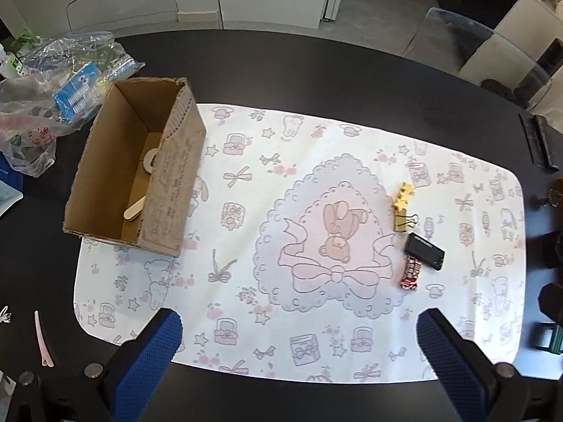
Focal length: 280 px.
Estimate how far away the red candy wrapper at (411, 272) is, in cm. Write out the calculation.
Actual span ≈ 4.7 cm
Edges: (406, 290), (415, 259)
Apparent span = sqrt((415 - 406)^2 + (290 - 259)^2) = 32 px
Distance = focal length * actual span / apparent span = 280 * 4.7 / 32 = 41.1 cm
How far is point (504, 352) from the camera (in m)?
0.383
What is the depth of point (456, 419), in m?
0.352
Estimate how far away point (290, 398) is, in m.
0.342
